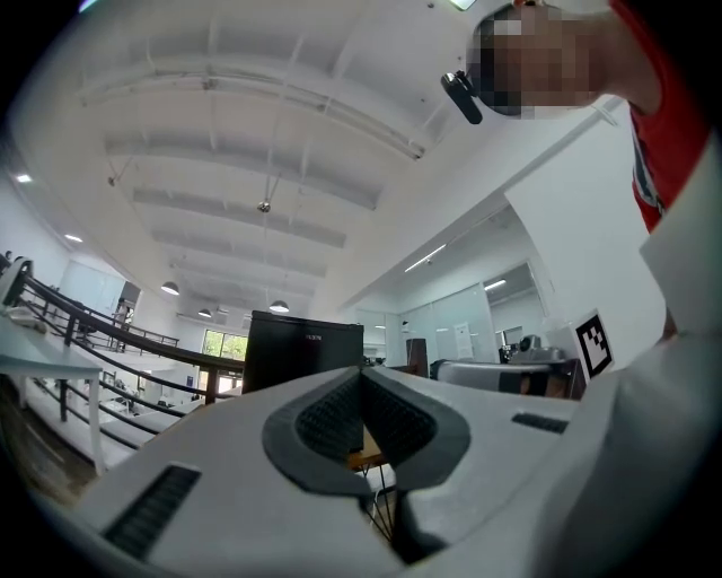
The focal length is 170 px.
Compared with the spot at pixel 413,172, is the spot at pixel 380,351 farther from the camera?
Yes
Give the pixel coordinates of the black fridge.
302,352
